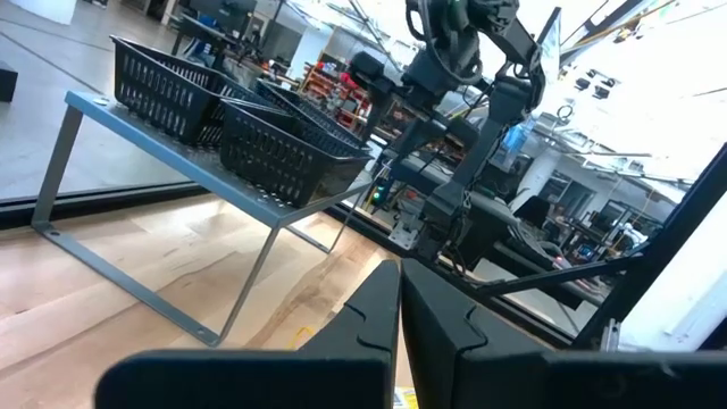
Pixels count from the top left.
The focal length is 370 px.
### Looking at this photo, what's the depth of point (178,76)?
about 29.3 cm

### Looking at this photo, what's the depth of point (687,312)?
about 343.4 cm

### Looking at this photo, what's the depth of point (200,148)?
about 32.8 cm

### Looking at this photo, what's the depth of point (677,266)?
about 344.1 cm

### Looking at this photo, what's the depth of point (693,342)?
about 343.2 cm

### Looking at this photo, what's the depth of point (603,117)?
about 335.7 cm

